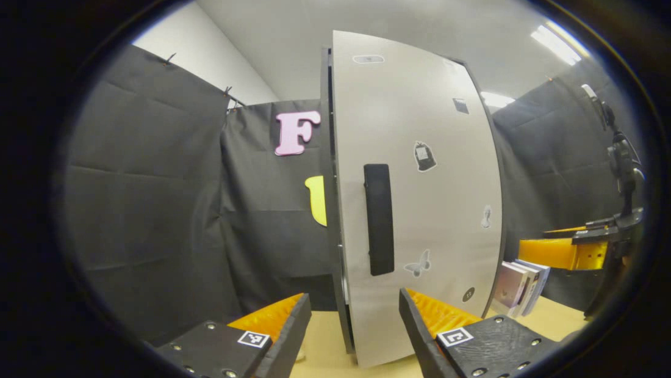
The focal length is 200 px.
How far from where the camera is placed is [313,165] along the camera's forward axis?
32.87 inches

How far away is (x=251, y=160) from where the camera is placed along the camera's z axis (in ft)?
2.681

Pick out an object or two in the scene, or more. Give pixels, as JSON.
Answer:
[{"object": "tall white cabinet door", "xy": [434, 201]}, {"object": "black vertical handle", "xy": [379, 219]}]

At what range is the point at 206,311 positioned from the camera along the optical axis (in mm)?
491

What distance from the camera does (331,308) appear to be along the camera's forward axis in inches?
27.93

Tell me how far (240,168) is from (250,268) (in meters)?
0.495

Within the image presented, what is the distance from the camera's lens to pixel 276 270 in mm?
720

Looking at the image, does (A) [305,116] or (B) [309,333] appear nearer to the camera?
(B) [309,333]

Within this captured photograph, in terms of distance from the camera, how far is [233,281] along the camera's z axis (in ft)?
2.307

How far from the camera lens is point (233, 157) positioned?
2.605 ft

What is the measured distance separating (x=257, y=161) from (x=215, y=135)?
0.888ft

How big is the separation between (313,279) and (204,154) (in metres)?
0.756

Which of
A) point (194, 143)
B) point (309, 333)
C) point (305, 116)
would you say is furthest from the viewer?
point (305, 116)

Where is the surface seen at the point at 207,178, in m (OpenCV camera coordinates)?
(-0.547, -0.054, 0.706)

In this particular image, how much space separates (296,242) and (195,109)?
796mm

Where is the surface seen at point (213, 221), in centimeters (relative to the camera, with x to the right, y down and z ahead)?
(-51.5, 15.1, 69.8)

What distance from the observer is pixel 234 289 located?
68.8 cm

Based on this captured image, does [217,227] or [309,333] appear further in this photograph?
[217,227]
